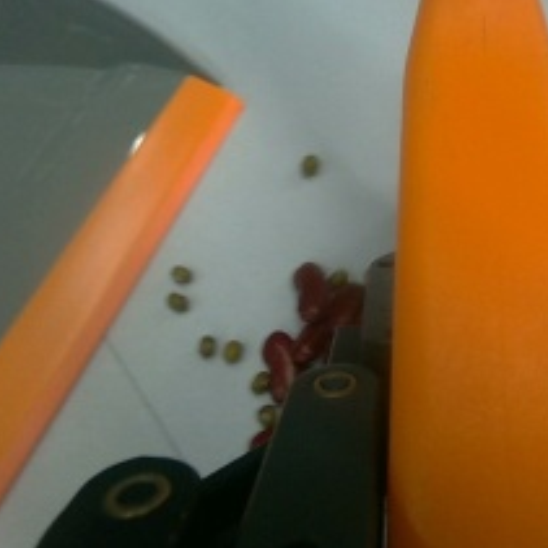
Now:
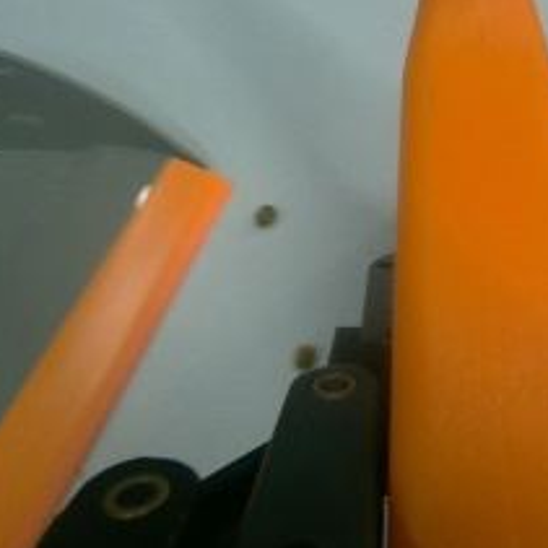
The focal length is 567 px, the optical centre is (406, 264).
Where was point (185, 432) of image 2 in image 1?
[201, 320]
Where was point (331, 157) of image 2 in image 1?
[337, 84]
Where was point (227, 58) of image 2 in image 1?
out of view
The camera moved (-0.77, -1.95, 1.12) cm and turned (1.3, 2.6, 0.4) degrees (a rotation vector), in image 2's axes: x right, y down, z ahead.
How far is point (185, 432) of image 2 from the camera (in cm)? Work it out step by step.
Match in image 1: (201, 320)
Lens distortion: small
Without the rotation = (201, 320) rotated by (-1.3, -2.6, -0.4) degrees = (171, 336)
Parallax in y = 336 − 432 = -96 px
Pixels from centre = 336 − 264 = 72 px
Depth = (focal length × move down − pixels from centre × move ahead) ÷ parallax = (567 × (-1.95) − 72 × 1.12) ÷ (-96) = (-1105.65 − 80.64) ÷ (-96) = -1186.29 ÷ (-96) = 12.4 cm
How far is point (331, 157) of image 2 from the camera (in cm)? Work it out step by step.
Match in image 1: (337, 84)
Lens distortion: small
Without the rotation = (337, 84) rotated by (-1.3, -2.6, -0.4) degrees = (310, 98)
Parallax in y = 98 − 157 = -59 px
Pixels from centre = 98 − 264 = -166 px
Depth = (focal length × move down − pixels from centre × move ahead) ÷ parallax = (567 × (-1.95) − (-166) × 1.12) ÷ (-59) = (-1105.65 − (-185.92)) ÷ (-59) = -919.73 ÷ (-59) = 15.6 cm
